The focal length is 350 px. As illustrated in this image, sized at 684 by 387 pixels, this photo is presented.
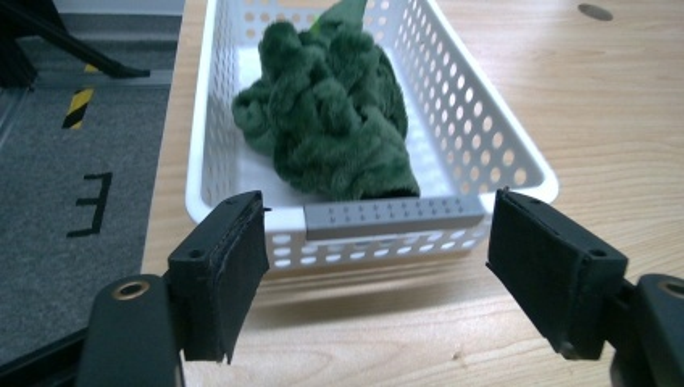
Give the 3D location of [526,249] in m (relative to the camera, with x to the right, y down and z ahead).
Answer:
(0.045, 0.014, 0.086)

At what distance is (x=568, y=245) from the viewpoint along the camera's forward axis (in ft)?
0.236

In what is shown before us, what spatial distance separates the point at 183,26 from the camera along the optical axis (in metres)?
0.351

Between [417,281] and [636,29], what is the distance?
51.9 cm

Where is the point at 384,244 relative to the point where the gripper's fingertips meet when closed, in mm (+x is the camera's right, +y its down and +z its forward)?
(14, 21, 81)

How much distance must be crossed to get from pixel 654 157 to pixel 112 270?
963 millimetres

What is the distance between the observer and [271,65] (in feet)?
0.627

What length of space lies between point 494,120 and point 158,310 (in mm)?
203

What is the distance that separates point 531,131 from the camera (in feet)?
1.031

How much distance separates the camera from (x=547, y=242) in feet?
0.255

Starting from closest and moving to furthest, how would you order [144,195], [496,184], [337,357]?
[337,357] → [496,184] → [144,195]

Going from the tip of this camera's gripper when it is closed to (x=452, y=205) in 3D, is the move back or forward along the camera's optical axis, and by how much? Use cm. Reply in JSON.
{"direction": "forward", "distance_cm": 4.2}

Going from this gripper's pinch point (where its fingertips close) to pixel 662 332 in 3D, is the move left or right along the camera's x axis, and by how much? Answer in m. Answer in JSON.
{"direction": "right", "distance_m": 0.040}

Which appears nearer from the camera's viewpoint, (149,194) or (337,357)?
(337,357)

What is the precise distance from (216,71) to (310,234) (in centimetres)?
13.3

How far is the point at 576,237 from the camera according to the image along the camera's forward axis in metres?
0.074

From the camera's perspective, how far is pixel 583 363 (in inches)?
7.68

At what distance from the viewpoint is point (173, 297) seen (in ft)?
0.222

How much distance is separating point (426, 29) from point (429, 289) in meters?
0.204

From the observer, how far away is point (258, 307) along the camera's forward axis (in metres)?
0.194

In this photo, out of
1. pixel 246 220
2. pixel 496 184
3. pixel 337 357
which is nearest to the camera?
pixel 246 220

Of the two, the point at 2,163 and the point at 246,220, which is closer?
the point at 246,220

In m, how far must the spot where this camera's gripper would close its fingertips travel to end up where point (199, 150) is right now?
0.089

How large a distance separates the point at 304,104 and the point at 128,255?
820mm

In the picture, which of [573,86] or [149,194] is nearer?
[573,86]

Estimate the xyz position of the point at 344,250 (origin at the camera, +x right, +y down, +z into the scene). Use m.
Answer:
(0.001, 0.031, 0.192)

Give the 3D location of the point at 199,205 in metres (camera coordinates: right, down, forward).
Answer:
(-0.057, 0.005, 0.140)
